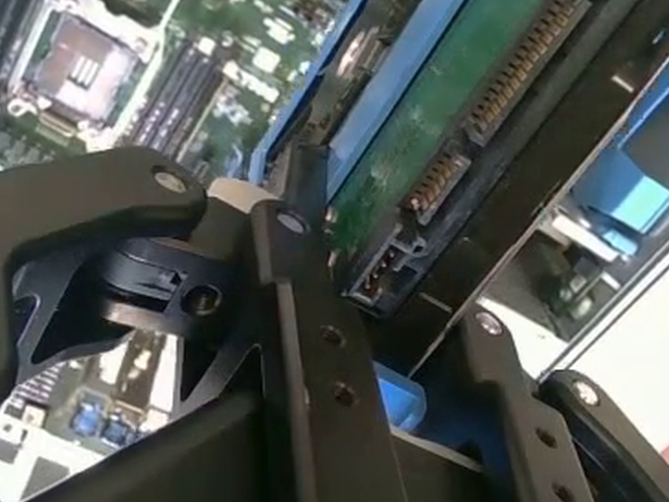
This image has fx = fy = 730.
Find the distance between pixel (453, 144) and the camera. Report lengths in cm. I'd estimate 11.6 centimeters.
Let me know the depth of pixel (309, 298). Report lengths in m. Estimated at 0.098 meters.
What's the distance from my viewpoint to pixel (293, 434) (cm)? Approximately 7.6 centimeters.
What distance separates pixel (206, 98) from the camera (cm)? About 48.2 centimeters.
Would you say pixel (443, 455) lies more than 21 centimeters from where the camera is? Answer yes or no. No
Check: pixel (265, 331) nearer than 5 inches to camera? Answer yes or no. Yes
